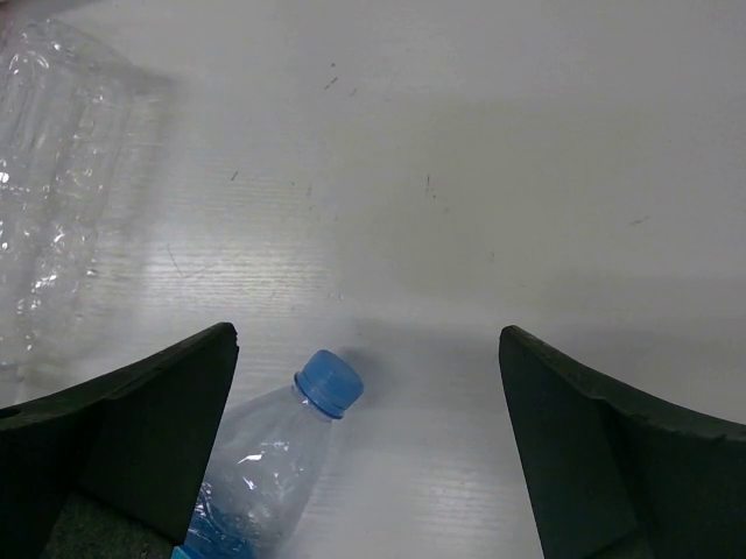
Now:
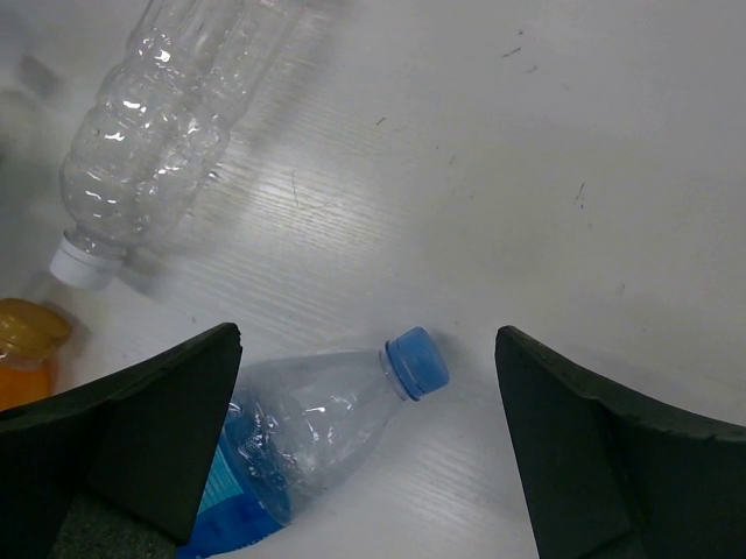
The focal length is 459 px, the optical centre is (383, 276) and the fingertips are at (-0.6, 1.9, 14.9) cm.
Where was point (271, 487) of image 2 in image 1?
[226, 551]
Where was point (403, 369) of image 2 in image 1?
[316, 394]
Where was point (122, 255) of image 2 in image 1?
[19, 377]
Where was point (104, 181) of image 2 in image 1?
out of view
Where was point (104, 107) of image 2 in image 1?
out of view
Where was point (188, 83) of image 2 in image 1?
[38, 195]
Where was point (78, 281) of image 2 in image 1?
out of view
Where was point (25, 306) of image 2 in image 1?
out of view
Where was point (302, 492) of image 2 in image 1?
[258, 544]
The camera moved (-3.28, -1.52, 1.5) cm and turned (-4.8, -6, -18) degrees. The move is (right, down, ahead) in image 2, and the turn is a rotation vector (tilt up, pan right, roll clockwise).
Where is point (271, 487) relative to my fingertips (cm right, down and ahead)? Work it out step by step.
Match in image 1: (226, 551)
Lens distortion: small
Without the rotation = (226, 551) rotated by (4.8, 6, 18) degrees = (217, 444)
Disparity in x = 217 − 271 = -54 px
Pixels from centre = 217 − 383 = -166 px
Depth = (focal length × move right − pixels from centre × move ahead) / disparity = (459 × (-3.28) − (-166) × 1.5) / (-54) = (-1505.52 − (-249)) / (-54) = -1256.52 / (-54) = 23.3 cm
Right of the camera = (x − centre x) × depth / focal length = (271 − 383) × 23.3 / 459 = -5.7 cm
Down from the camera = (y − centre y) × depth / focal length = (487 − 276) × 23.3 / 459 = 10.7 cm
From the fingertips = (right, down, depth) − fingertips = (-5.7, 10.7, 23.3) − (-0.6, 1.9, 14.9) = (-5.1, 8.8, 8.4) cm
If I closed now, would that point be between the fingertips? no
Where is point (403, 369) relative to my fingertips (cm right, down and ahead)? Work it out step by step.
Match in image 1: (316, 394)
Lens distortion: small
Without the rotation = (316, 394) rotated by (4.8, 6, 18) degrees = (338, 335)
Disparity in x = 338 − 403 = -65 px
Pixels from centre = 338 − 383 = -45 px
Depth = (focal length × move right − pixels from centre × move ahead) / disparity = (459 × (-3.28) − (-45) × 1.5) / (-65) = (-1505.52 − (-67.5)) / (-65) = -1438.02 / (-65) = 22.1 cm
Right of the camera = (x − centre x) × depth / focal length = (403 − 383) × 22.1 / 459 = 1.0 cm
Down from the camera = (y − centre y) × depth / focal length = (369 − 276) × 22.1 / 459 = 4.5 cm
From the fingertips = (right, down, depth) − fingertips = (1.0, 4.5, 22.1) − (-0.6, 1.9, 14.9) = (1.6, 2.6, 7.2) cm
If I closed now, would that point be between the fingertips? no
